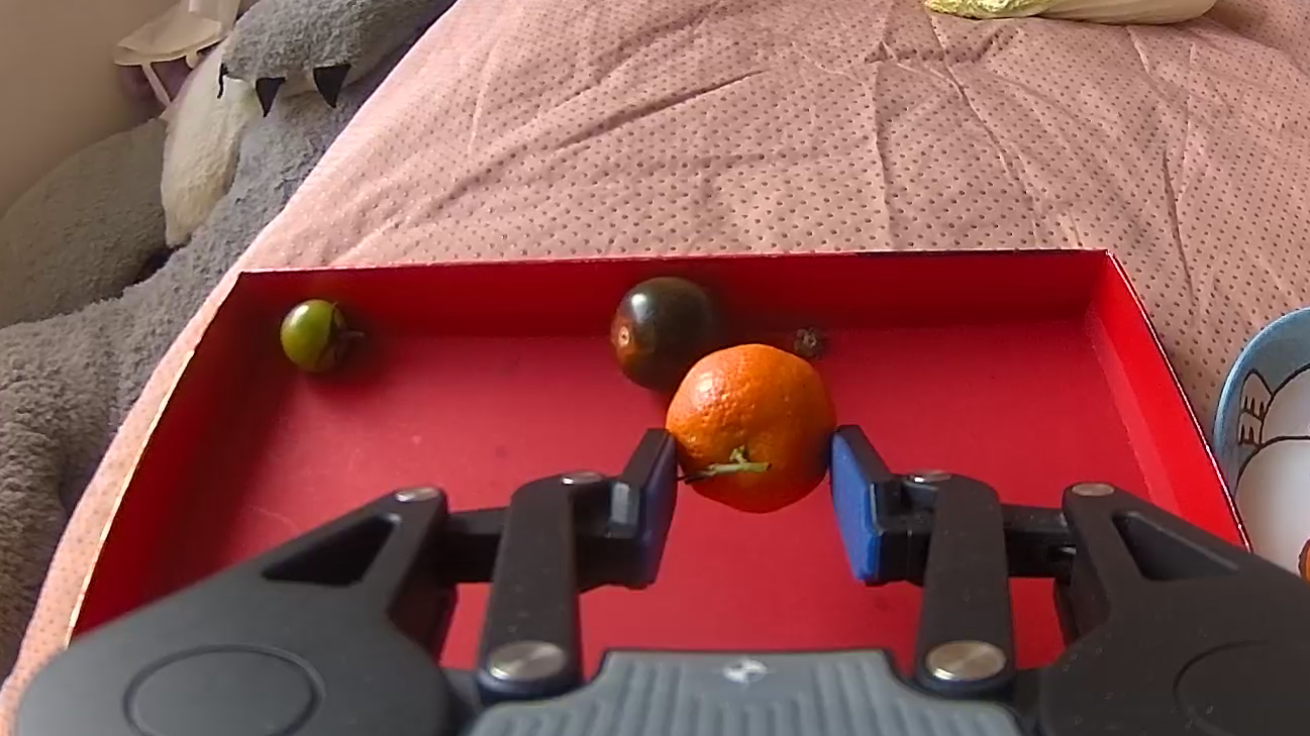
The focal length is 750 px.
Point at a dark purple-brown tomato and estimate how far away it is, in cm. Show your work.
Pixel: (664, 331)
Opposite edges: (622, 369), (705, 290)
Apparent size = sqrt((705 - 622)^2 + (369 - 290)^2) = 115 px
Physical size: about 3.6 cm
Distance = focal length * physical size / apparent size = 750 * 3.6 / 115 = 23.5 cm
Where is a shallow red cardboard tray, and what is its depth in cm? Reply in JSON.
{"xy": [990, 390], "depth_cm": 24.6}
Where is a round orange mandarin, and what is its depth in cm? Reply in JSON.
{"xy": [749, 425], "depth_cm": 15.1}
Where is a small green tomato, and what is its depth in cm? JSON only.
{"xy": [313, 334], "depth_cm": 23.8}
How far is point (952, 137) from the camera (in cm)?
34.8
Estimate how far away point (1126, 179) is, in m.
0.332
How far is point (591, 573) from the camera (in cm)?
10.3
